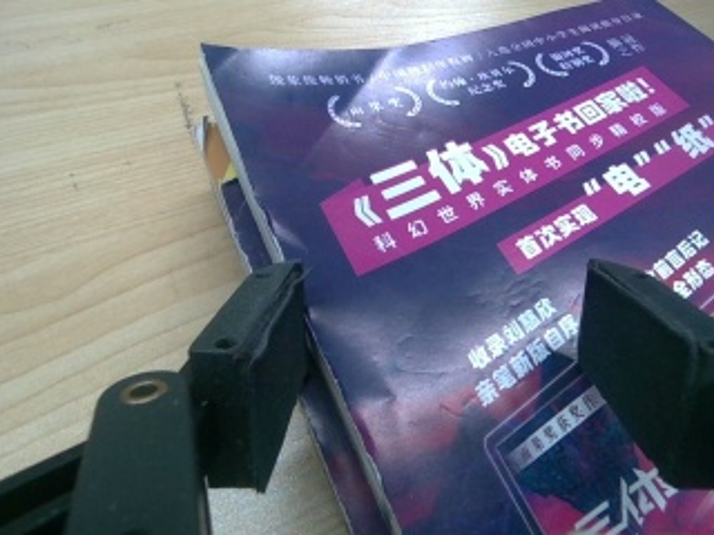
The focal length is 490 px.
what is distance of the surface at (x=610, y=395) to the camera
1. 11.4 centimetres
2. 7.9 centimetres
2
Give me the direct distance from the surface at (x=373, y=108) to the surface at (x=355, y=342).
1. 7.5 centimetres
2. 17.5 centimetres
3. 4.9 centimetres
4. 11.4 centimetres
1
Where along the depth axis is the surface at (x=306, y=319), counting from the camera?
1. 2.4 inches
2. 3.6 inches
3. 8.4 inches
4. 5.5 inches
2
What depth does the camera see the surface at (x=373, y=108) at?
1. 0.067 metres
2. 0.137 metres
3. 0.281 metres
2
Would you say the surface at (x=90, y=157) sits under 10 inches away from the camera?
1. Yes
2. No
1
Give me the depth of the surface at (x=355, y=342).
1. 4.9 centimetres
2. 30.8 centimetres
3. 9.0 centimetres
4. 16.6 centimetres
3
